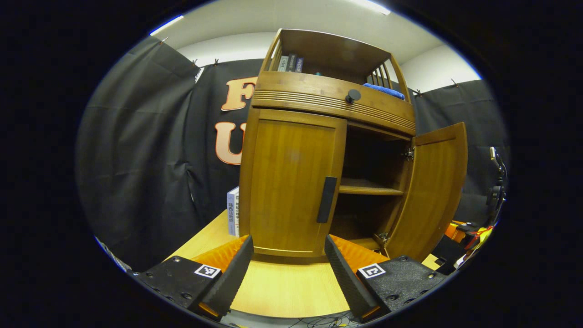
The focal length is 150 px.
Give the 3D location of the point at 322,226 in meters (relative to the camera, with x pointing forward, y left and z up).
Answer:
(0.404, -0.102, -0.214)

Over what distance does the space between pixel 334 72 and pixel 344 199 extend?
847mm

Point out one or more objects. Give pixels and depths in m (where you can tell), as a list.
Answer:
- worktop (282,287)
- shoe cabinet (328,150): 0.385 m

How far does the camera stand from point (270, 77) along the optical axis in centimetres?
36.9

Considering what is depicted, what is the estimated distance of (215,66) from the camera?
0.879 meters

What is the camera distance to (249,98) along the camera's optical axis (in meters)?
0.901

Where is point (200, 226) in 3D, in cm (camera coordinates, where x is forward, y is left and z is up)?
(92.6, 72.0, -56.4)

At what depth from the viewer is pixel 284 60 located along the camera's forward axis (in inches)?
21.12

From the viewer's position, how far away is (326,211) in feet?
1.183

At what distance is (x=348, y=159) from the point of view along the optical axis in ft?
2.372

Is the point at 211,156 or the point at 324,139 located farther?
the point at 211,156

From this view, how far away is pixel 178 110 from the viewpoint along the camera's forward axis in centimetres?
76.6

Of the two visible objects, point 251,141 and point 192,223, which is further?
point 192,223

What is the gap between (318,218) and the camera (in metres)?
0.363

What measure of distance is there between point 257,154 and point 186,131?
0.871 metres

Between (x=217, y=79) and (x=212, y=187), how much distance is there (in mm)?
965

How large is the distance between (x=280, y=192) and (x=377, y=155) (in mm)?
524

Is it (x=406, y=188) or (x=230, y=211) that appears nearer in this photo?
(x=406, y=188)
